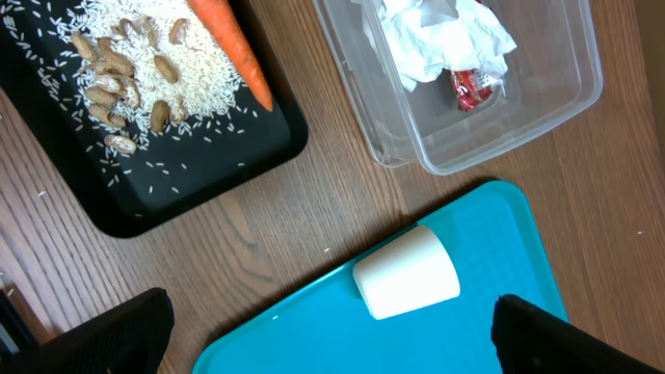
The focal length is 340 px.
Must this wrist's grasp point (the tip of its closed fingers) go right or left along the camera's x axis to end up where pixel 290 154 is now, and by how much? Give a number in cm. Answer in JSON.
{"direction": "left", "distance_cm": 4.1}

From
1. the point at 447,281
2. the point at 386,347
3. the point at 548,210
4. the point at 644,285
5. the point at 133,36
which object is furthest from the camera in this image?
the point at 644,285

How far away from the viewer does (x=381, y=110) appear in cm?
35.2

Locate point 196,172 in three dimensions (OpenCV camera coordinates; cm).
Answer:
(-12.6, -1.4, 31.1)

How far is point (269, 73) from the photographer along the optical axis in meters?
0.32

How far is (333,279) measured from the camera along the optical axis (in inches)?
14.10

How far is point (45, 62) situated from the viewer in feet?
0.89

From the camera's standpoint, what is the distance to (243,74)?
0.965 ft

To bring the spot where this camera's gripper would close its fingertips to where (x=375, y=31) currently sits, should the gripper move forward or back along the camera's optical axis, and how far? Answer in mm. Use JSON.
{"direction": "forward", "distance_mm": 159}

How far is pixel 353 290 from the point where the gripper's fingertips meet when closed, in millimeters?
282

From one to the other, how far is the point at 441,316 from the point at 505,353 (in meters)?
0.34

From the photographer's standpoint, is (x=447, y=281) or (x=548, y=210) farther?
(x=548, y=210)

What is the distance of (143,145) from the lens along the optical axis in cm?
29.6

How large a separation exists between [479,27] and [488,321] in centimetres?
33.8

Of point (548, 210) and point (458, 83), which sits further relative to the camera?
point (548, 210)

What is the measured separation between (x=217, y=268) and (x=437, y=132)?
0.27 m

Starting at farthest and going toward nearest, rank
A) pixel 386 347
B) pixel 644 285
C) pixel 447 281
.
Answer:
pixel 644 285
pixel 386 347
pixel 447 281

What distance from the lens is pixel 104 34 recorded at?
275 millimetres

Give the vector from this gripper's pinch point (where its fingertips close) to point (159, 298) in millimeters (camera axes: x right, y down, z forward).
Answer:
(-45, -4, -6)

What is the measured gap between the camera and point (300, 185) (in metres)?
0.34

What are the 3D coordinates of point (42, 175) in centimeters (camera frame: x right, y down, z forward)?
(-24.6, -1.1, 28.2)

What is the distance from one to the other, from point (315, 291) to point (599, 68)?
1.100ft

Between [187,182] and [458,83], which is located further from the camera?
[458,83]

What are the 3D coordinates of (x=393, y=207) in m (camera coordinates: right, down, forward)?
(0.065, 0.021, 0.369)

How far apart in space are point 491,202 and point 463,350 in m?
0.19

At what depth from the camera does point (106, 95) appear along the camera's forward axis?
0.908 feet

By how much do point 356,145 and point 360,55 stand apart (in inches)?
3.54
